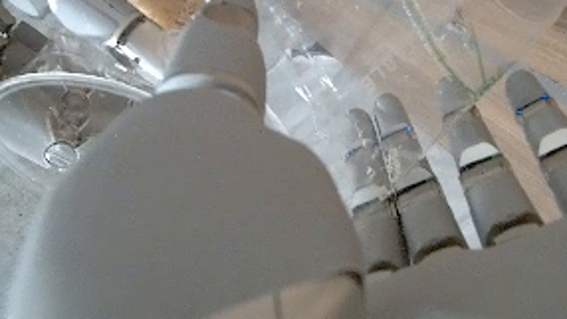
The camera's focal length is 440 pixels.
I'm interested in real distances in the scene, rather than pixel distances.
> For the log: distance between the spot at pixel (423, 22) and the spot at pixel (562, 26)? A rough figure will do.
about 6 inches
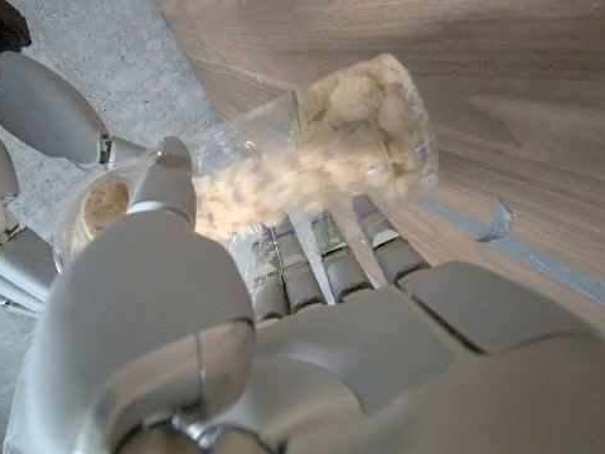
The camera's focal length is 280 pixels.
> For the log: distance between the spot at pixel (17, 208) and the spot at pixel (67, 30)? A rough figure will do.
about 18 inches
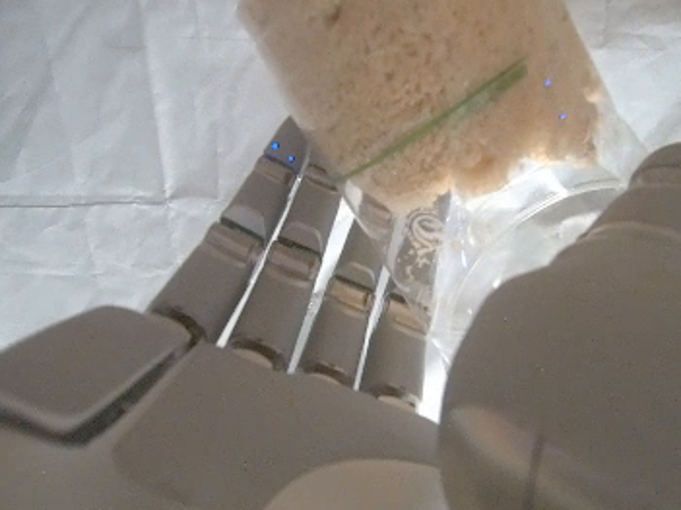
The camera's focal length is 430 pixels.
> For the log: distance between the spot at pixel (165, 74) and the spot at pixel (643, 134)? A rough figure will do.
about 21 inches
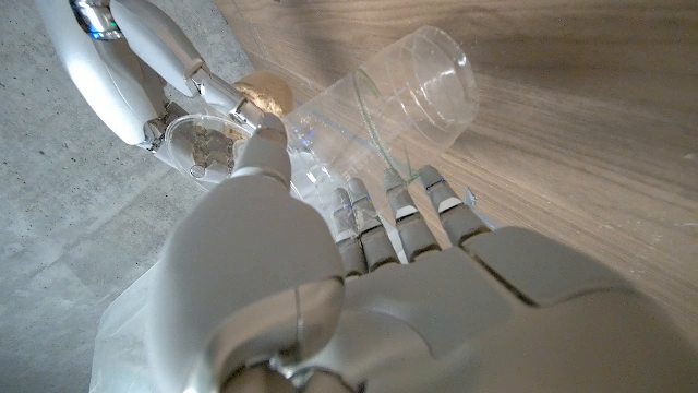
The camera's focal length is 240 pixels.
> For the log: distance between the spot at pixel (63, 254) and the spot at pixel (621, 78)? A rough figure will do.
about 49 inches
